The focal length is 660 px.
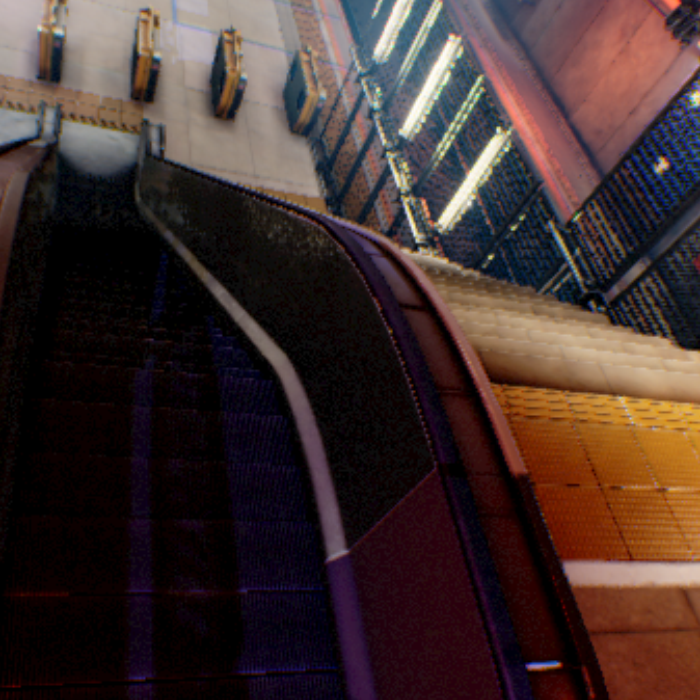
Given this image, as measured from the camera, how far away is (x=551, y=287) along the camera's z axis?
899 cm

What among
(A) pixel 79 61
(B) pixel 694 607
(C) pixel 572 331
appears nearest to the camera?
(B) pixel 694 607

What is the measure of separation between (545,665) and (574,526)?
1.92 metres

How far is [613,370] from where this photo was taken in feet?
16.8

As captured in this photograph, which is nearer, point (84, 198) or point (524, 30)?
point (84, 198)

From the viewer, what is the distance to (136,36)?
15.9 meters

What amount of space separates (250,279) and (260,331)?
60 cm

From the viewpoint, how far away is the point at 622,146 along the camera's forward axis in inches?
834

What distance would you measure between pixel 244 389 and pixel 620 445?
2.51m

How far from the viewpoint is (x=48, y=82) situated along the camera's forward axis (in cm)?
1455

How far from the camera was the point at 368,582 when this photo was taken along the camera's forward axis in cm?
286

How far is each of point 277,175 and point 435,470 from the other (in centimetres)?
1413

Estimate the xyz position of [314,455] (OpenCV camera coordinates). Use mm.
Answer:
(-205, 562, 3454)

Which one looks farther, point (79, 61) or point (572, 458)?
point (79, 61)

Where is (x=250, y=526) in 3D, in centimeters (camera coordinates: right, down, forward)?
(-50, 86, 312)

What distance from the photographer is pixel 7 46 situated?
14753 millimetres

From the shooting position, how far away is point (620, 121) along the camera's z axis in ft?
70.2

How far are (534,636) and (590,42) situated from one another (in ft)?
79.5

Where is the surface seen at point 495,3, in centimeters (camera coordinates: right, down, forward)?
(544, -1355, 2800)

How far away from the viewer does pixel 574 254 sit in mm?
8808

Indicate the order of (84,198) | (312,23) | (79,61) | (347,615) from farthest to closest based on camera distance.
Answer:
(312,23), (79,61), (84,198), (347,615)

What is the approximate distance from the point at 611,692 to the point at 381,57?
13488 mm
